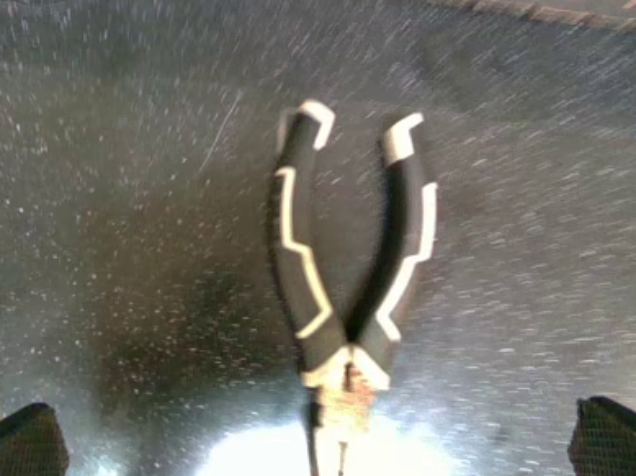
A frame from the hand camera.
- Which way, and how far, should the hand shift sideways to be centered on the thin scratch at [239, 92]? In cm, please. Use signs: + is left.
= 3.2
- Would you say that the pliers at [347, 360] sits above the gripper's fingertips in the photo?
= Yes
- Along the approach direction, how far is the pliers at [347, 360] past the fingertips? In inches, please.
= 2.7
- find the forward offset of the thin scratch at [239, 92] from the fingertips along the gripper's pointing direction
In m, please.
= 0.122
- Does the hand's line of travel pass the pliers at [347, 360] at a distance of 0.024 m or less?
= No
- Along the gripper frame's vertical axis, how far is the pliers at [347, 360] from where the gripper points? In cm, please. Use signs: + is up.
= -3.9
